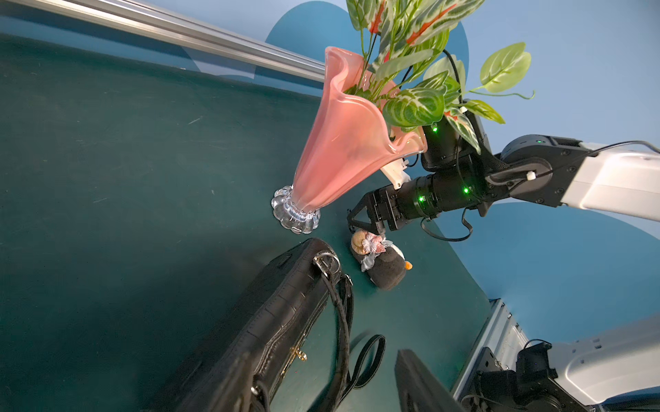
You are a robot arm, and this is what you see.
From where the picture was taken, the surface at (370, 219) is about 37.3 cm away.
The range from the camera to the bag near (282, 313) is 18.2 cm.
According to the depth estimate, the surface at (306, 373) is 28.6 cm from the camera.
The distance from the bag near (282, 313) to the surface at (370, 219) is 22.6 cm.
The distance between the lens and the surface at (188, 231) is 28.6 cm.
